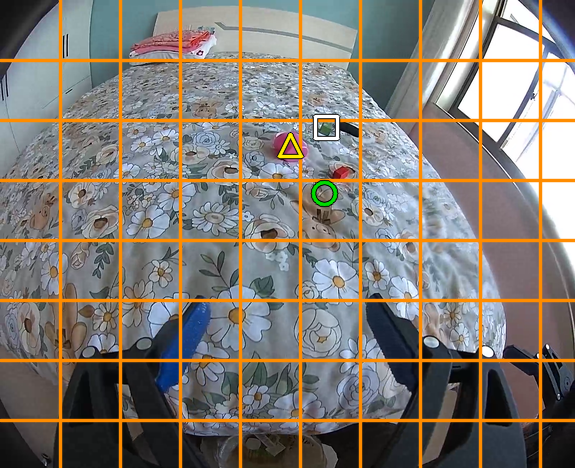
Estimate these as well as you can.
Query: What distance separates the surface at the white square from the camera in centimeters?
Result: 59.6cm
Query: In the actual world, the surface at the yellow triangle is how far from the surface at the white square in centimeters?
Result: 22.1cm
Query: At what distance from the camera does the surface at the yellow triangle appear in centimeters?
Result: 45.2cm
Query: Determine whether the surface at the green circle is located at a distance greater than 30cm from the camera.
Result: Yes
